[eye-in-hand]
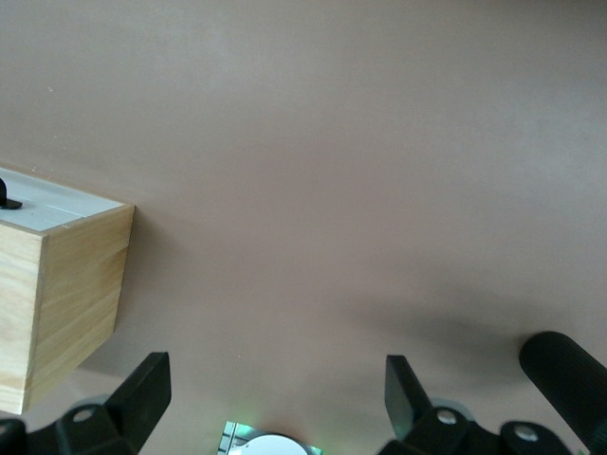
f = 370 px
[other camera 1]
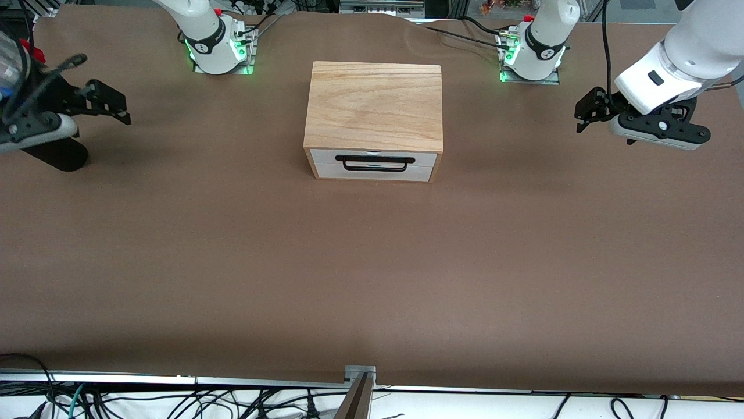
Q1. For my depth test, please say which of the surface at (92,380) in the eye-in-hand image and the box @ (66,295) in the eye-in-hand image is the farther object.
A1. surface at (92,380) in the eye-in-hand image

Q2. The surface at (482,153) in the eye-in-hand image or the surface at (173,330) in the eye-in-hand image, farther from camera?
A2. surface at (173,330) in the eye-in-hand image

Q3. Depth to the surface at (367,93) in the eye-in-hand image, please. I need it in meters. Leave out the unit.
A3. 0.535

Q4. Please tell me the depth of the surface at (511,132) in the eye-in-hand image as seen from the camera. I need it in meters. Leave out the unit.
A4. 0.535

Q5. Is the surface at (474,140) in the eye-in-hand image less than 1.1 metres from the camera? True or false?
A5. true

